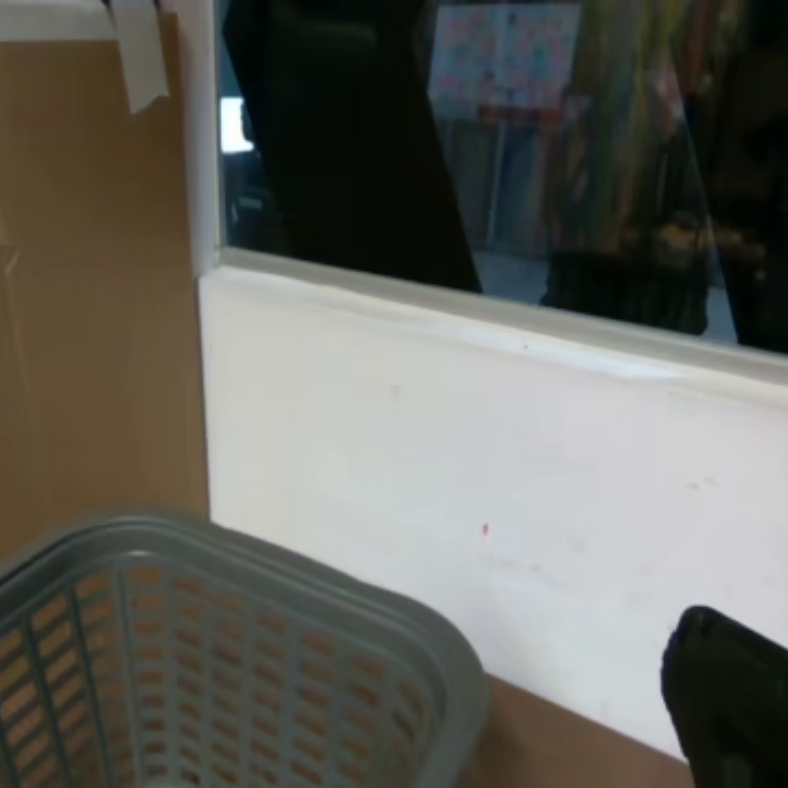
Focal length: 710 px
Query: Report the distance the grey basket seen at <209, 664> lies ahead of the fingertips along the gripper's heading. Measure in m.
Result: 0.299 m
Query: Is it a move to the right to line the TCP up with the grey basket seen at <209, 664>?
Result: nope
